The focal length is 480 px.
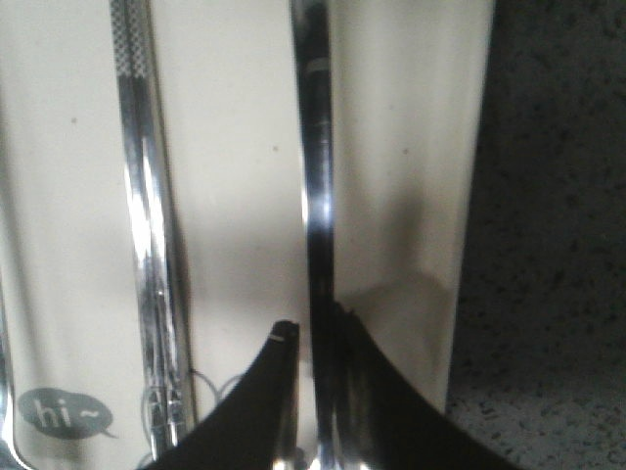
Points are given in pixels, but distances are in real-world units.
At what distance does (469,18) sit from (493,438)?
10.9 centimetres

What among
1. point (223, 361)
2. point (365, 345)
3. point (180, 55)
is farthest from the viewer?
point (223, 361)

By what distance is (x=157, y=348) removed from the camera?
5.54 inches

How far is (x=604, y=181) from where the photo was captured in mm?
114

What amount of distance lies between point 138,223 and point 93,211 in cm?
1.3

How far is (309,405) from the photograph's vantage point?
0.453 feet

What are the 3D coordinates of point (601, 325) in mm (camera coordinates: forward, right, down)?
(122, 73, 26)

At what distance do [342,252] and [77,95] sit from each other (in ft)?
0.260

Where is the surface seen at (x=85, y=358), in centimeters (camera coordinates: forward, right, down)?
(14.6, -6.7, 4.1)

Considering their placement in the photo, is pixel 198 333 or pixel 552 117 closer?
pixel 552 117

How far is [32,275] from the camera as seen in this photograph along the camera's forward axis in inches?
5.56

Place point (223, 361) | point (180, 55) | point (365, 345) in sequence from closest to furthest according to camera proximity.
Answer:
point (365, 345), point (180, 55), point (223, 361)

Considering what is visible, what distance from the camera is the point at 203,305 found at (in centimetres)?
13.6

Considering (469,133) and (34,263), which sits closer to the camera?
(469,133)

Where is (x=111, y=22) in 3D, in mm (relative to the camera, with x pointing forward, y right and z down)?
(119, -48, -49)

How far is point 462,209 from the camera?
0.382ft

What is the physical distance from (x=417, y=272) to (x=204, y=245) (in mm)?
57

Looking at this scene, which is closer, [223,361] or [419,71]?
[419,71]

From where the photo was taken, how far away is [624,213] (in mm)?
115

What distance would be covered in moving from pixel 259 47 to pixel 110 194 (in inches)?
2.22

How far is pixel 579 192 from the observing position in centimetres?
11.5

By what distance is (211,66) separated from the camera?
0.118 m

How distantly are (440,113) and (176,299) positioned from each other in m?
0.085
